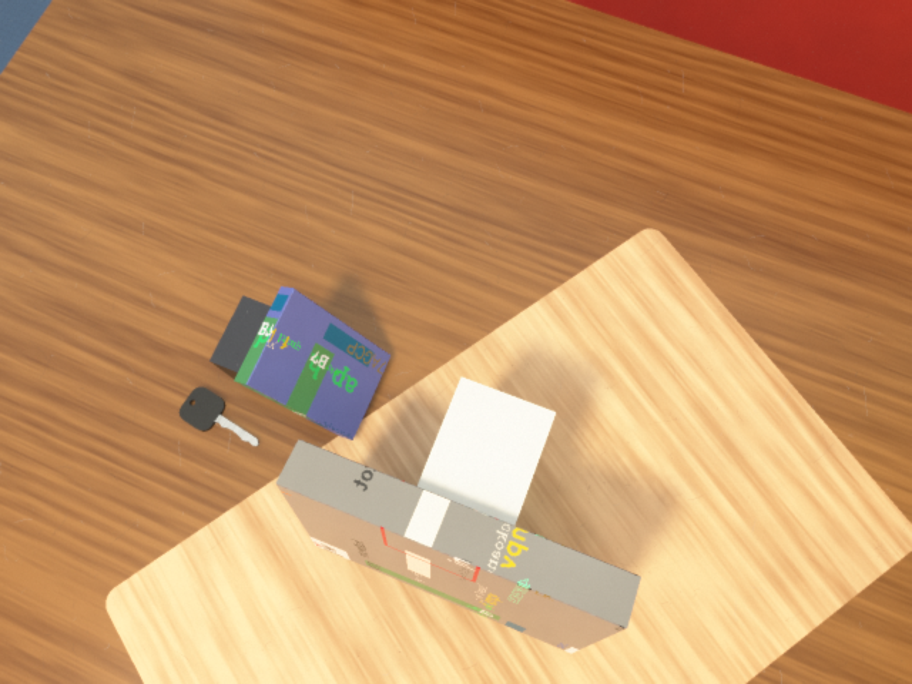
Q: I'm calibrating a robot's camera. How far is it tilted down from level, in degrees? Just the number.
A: 73
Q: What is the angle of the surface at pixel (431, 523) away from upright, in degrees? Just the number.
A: 79
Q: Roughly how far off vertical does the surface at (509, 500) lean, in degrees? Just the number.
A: 90
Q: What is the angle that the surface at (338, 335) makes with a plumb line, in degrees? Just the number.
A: 34
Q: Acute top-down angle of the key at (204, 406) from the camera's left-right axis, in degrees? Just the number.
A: 32
